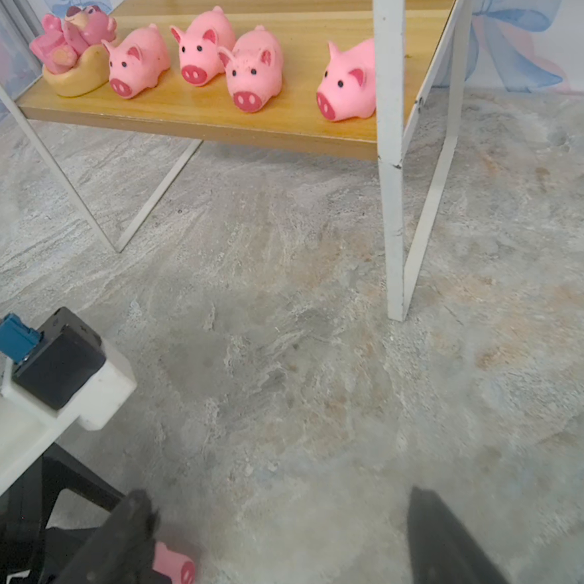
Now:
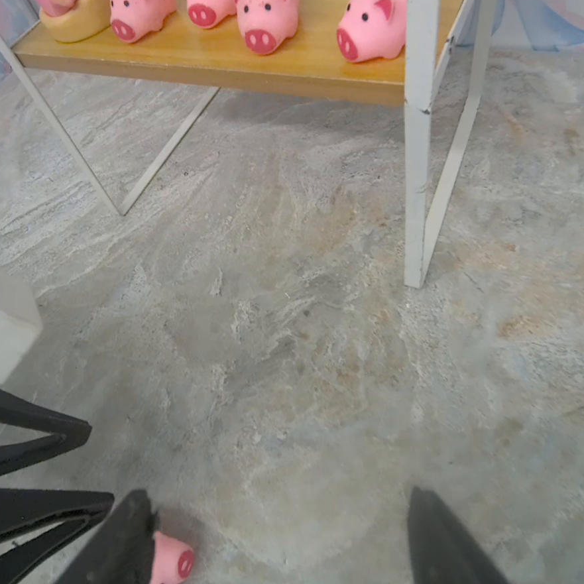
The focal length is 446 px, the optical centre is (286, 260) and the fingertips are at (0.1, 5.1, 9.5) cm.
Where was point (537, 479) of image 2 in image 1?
[515, 506]
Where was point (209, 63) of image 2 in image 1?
[200, 119]
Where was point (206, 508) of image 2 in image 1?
[200, 541]
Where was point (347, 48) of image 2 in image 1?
[326, 109]
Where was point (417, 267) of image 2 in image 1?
[399, 302]
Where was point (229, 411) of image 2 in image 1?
[221, 444]
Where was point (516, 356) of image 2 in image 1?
[493, 386]
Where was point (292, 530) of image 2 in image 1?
[284, 561]
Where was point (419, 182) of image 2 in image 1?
[395, 227]
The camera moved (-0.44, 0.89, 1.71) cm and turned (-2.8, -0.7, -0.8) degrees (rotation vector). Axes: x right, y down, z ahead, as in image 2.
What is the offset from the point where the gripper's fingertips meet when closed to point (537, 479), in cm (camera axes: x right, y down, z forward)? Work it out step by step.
Match in image 1: (515, 506)
Lens distortion: small
Without the rotation = (515, 506) rotated by (2.8, 0.7, 0.8) degrees = (513, 483)
Shift in x = 513 − 537 = -24 px
Pixels from centre = 513 − 286 = 227 px
Depth = (focal length × move right − pixels from centre × move ahead) ÷ shift = (446 × (-0.44) − 227 × 1.71) ÷ (-24) = (-196.24 − 388.17) ÷ (-24) = -584.41 ÷ (-24) = 24.4 cm
Right of the camera ≈ 13.8 cm
Down from the camera ≈ 11.1 cm
Offset = (right, down, depth) − fingertips = (13.8, 11.1, 24.4) − (0.1, 5.1, 9.5) = (13.7, 6.0, 14.9) cm
If I closed now, would that point be between the fingertips? no
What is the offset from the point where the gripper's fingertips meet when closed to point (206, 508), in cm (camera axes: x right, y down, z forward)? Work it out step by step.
Match in image 1: (200, 541)
Lens distortion: small
Without the rotation = (200, 541) rotated by (2.8, 0.7, 0.8) degrees = (204, 510)
Shift in x = 204 − 206 = -2 px, too small to triangulate
Estimated depth ≈ 27.1 cm
Right of the camera ≈ -4.8 cm
Down from the camera ≈ 14.1 cm
Offset = (right, down, depth) − fingertips = (-4.8, 14.1, 27.1) − (0.1, 5.1, 9.5) = (-4.9, 9.0, 17.6) cm
If I closed now, would that point be between the fingertips? no
